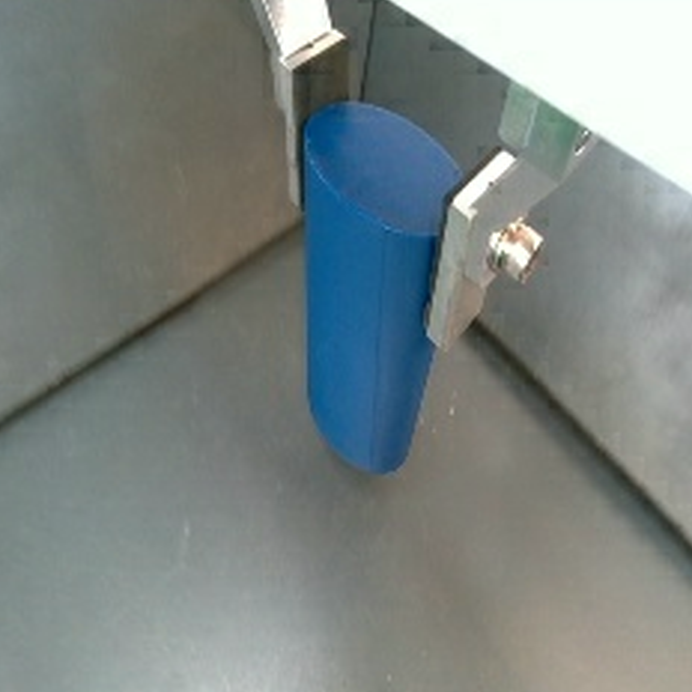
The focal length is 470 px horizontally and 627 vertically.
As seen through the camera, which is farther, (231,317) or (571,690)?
(231,317)

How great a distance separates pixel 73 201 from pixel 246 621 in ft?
0.57

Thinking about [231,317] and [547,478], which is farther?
[231,317]

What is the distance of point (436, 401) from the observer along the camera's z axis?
0.25 meters

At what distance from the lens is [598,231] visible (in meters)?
0.24

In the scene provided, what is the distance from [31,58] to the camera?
221 mm

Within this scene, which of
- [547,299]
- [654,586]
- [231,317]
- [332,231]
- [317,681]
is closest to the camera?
[332,231]

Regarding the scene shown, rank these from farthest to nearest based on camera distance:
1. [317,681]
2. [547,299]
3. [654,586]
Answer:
[547,299] > [654,586] > [317,681]

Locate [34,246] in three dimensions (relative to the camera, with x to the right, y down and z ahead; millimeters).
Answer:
(-153, -37, 227)

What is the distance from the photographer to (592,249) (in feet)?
0.78

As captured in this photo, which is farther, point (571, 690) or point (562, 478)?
point (562, 478)

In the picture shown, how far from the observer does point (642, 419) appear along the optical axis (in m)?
0.22

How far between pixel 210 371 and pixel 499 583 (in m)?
0.17

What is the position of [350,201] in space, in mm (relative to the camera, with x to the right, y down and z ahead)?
(1, -29, 124)

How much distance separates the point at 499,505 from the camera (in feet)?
0.75

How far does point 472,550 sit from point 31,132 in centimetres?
25.7

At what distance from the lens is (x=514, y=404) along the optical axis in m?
0.25

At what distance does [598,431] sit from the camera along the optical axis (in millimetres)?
232

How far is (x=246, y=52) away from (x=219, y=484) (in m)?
0.18

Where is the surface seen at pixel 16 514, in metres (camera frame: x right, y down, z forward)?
(-0.151, 0.058, 0.213)

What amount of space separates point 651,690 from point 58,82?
340 millimetres

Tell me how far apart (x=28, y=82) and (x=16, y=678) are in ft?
0.65

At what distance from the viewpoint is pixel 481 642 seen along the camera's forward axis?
0.20 m
